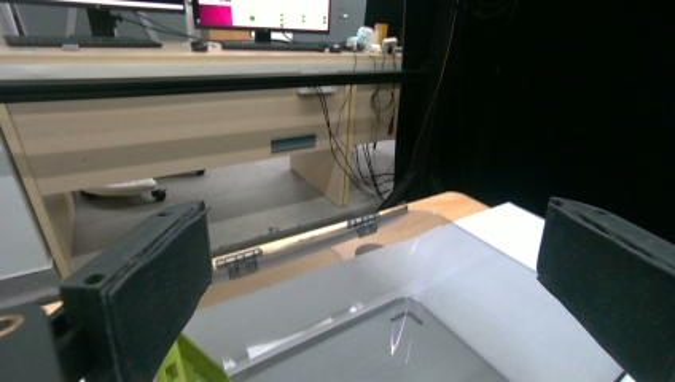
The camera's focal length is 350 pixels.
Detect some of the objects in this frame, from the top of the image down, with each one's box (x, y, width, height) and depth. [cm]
- black keyboard: [3, 35, 159, 13], 107.8 cm
- black keyboard: [220, 40, 105, 13], 145.2 cm
- wooden desk: [0, 45, 400, 232], 106.5 cm
- wooden desk: [199, 193, 290, 114], 54.9 cm
- white paper sheet: [455, 204, 89, 67], 46.4 cm

